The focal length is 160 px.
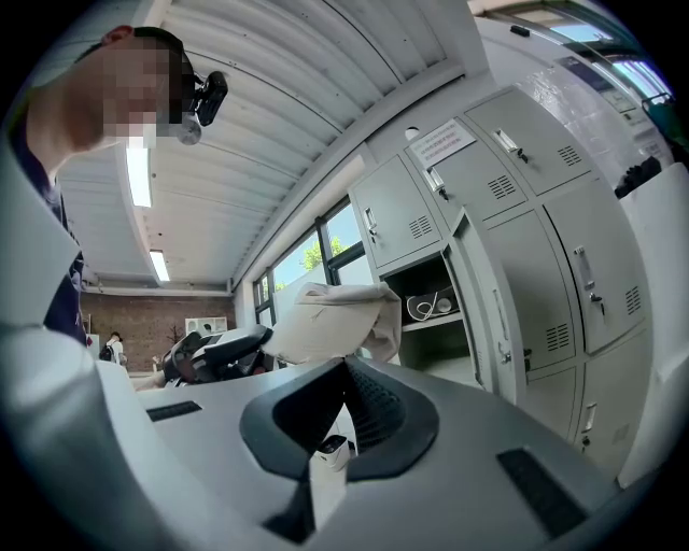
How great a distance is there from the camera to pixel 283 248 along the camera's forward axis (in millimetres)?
2547

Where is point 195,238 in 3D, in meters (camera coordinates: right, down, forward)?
(-2.392, -0.593, 2.022)

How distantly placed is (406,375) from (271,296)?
317.3 centimetres

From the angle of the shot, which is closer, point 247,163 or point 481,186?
point 481,186

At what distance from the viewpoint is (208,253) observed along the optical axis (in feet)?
8.121

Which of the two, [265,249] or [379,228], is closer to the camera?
[379,228]

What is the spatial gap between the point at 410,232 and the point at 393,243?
7.3cm

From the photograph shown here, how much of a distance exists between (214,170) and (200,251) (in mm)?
1779

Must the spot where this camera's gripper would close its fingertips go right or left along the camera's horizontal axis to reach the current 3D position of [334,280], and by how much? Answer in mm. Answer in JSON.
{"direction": "left", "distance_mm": 114}

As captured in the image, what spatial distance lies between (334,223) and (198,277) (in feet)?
11.639

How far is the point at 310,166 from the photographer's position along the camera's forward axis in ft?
5.208

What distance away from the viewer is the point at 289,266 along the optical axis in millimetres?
2628

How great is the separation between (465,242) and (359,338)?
31.4 cm

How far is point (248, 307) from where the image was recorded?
329.4 cm

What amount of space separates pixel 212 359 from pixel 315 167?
1.859 m

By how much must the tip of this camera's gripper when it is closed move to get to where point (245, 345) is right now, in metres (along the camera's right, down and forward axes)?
(-0.097, 0.021, 0.041)

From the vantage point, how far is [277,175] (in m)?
1.602

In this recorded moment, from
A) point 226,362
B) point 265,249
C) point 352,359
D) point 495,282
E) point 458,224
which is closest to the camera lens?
point 352,359

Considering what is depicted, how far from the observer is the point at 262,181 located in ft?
5.242

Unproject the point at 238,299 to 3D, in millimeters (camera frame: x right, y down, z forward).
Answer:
(-2609, 593, 3542)

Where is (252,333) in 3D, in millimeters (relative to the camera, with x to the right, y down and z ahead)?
(-100, 62, 156)

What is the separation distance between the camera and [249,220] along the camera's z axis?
211.4cm

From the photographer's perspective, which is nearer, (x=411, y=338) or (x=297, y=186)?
(x=411, y=338)

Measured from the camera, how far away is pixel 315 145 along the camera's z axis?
1384mm

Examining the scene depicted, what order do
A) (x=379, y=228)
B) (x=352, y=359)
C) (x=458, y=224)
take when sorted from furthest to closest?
(x=379, y=228) → (x=458, y=224) → (x=352, y=359)

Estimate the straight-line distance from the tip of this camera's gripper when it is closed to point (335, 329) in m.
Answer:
0.059

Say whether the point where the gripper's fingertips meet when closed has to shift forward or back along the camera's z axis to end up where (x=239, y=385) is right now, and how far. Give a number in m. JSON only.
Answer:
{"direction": "back", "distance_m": 0.047}
